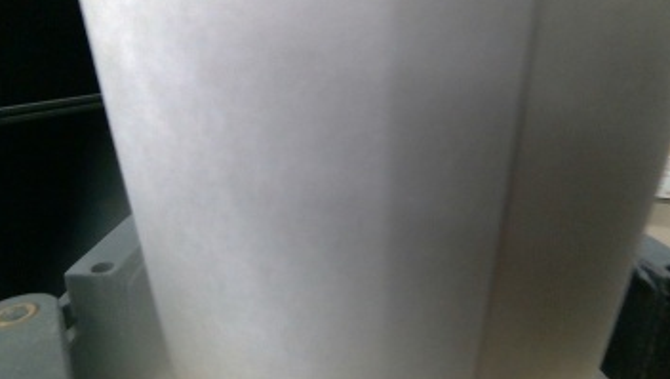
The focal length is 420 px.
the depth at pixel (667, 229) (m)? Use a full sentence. Pixel (667, 229) appears at a camera distance of 1.273 m.
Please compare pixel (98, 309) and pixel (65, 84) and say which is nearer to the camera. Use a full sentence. Of pixel (65, 84) and pixel (98, 309), the one nearer the lens is pixel (98, 309).
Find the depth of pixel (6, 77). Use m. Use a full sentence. Pixel (6, 77) is at a depth of 0.952 m.
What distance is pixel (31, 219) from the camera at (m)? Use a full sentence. Pixel (31, 219) sits 1.052 m from the camera.
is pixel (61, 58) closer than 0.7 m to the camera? Nope.
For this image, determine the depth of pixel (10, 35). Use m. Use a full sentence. The photo places pixel (10, 35) at a depth of 0.944 m.
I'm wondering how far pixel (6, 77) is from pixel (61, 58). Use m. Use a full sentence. Going straight from pixel (61, 58) to pixel (6, 77) covers 0.134 m.
